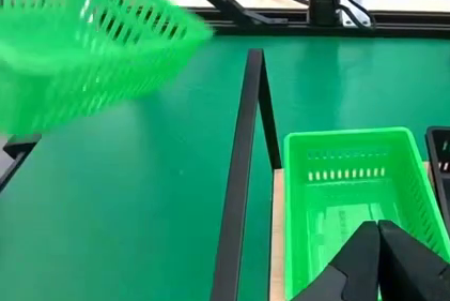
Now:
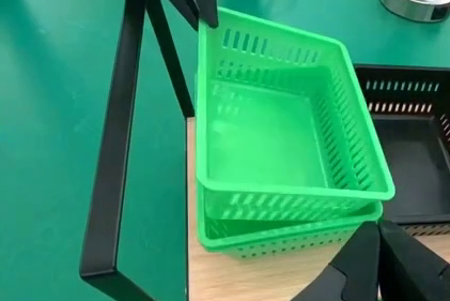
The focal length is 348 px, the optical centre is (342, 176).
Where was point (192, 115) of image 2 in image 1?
[279, 168]
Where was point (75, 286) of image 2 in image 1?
out of view
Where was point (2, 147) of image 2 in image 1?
[124, 189]
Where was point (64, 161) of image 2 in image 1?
[169, 203]
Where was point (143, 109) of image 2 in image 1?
hidden
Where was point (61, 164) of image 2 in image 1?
[166, 206]
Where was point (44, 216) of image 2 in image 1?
[150, 252]
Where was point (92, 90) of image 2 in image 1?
[195, 141]
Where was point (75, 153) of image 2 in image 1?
[178, 197]
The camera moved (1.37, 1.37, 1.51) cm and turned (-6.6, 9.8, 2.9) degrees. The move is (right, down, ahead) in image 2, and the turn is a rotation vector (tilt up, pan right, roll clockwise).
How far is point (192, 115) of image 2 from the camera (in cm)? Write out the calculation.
Same point in image 1: (279, 168)
Lens distortion: small
Without the rotation = (279, 168) rotated by (6.6, -9.8, -2.9) degrees = (213, 131)
Disparity in x = 213 - 192 = 21 px
Pixels from centre = 213 - 342 = -129 px
Depth = (focal length × move right - pixels from centre × move ahead) / disparity = (348 × 1.37 - (-129) × 1.51) / 21 = (476.76 - (-194.79)) / 21 = 671.55 / 21 = 32.0 cm
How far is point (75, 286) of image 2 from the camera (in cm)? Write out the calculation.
Same point in image 1: out of view, so can't triangulate
Estimated depth ≈ 26.9 cm
